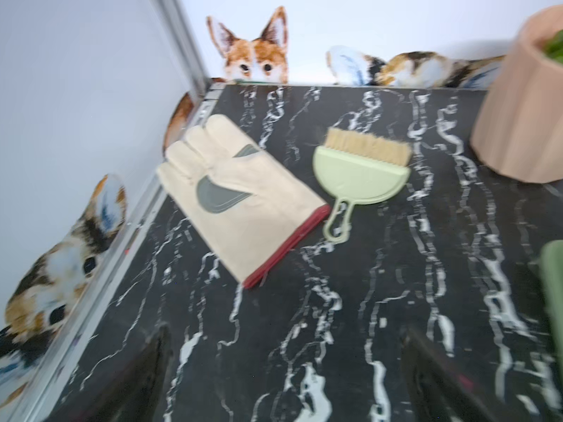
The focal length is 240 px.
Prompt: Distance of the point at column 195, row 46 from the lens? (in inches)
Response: approximately 17 inches

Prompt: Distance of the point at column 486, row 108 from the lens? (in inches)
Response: approximately 10 inches

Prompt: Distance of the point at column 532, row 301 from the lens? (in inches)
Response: approximately 8 inches

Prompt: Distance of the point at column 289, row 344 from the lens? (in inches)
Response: approximately 9 inches

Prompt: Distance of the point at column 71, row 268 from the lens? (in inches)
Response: approximately 12 inches

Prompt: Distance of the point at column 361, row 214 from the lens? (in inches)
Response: approximately 11 inches

